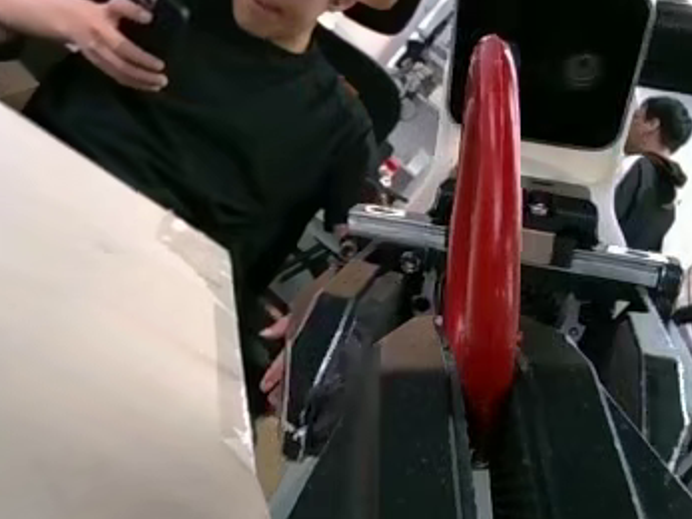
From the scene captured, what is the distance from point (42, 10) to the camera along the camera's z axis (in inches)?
39.41

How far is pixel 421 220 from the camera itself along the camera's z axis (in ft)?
0.544

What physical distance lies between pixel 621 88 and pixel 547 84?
0.66 inches

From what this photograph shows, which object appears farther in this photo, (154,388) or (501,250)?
(154,388)

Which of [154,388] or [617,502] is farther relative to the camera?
[154,388]

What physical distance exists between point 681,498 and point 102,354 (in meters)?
0.389

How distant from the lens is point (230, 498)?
0.374 m

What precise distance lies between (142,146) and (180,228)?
16.97 inches

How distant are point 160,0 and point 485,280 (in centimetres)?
106.4

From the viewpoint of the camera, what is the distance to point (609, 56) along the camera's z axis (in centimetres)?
17.4

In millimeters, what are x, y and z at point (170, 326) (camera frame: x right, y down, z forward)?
(-111, 43, 513)

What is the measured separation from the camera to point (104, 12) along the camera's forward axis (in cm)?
99.6

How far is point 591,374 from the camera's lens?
74mm

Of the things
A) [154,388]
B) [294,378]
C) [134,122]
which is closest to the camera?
[294,378]

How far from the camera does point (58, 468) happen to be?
0.313m

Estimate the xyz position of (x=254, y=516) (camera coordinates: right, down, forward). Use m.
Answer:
(-0.043, 0.121, 0.374)

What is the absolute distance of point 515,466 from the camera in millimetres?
68

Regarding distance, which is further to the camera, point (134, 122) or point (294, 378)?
point (134, 122)

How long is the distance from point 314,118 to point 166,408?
0.813 meters

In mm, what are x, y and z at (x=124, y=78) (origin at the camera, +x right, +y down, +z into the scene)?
(-269, -220, 991)

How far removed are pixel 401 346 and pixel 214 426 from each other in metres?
0.372

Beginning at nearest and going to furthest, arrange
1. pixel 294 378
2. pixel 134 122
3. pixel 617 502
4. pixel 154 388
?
pixel 617 502 → pixel 294 378 → pixel 154 388 → pixel 134 122

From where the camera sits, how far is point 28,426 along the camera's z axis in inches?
12.74
